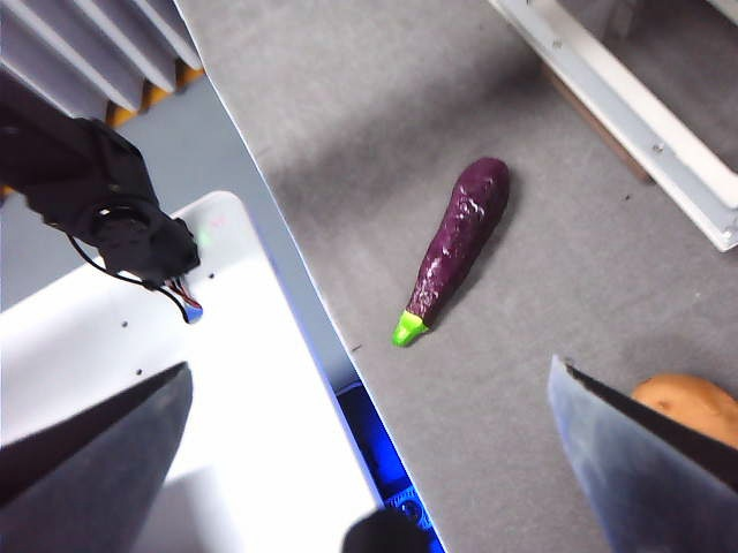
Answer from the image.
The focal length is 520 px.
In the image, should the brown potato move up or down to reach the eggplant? up
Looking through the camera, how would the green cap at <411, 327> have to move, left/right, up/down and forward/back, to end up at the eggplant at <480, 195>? right by 5.4 cm, up by 10.3 cm, forward by 0.2 cm
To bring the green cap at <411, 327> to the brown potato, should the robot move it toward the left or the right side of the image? right
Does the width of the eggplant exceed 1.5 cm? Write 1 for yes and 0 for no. 1
